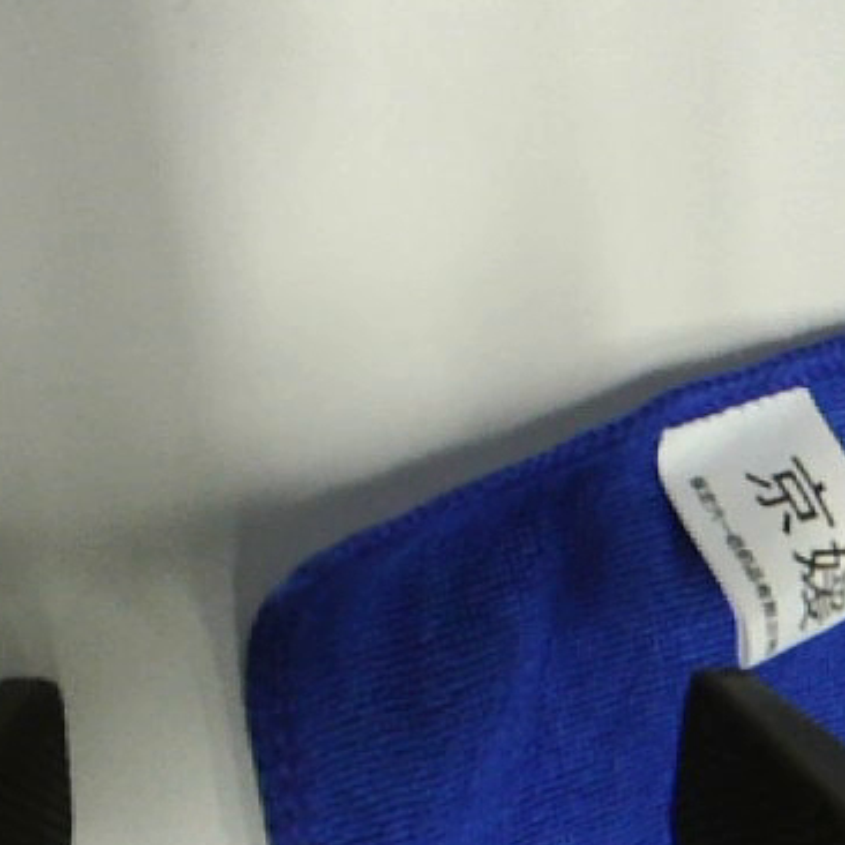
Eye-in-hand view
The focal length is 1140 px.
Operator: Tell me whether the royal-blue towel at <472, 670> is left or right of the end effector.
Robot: right
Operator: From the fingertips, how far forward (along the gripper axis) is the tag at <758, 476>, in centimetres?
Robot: ~3.9 cm
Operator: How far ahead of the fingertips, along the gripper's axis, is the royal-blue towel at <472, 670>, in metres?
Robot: ~0.022 m
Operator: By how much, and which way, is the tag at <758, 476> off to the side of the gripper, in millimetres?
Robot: 53 mm right
